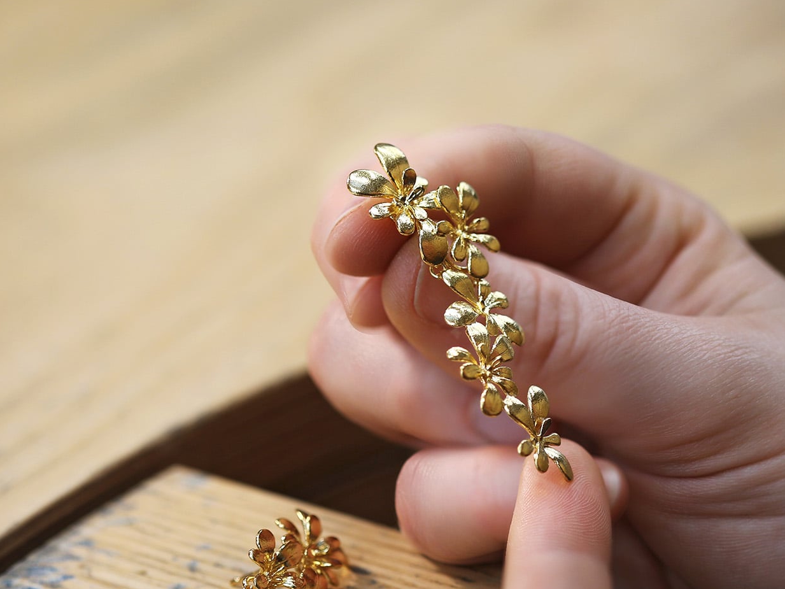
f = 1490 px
Which of the spot at pixel <640, 239> or the gold earring at pixel <469, 287> is the shorter distance from the camera?
The gold earring at pixel <469, 287>.
The spot at pixel <108, 479> — depth?
239 mm.
What distance separates the spot at pixel <459, 256> from the camera?
209 mm.
In this picture, how far from the camera is the spot at pixel <608, 362>?
218 mm.
I'd like to know the distance between the spot at pixel <608, 362> and the gold earring at pixel <469, 287>.
26 mm.
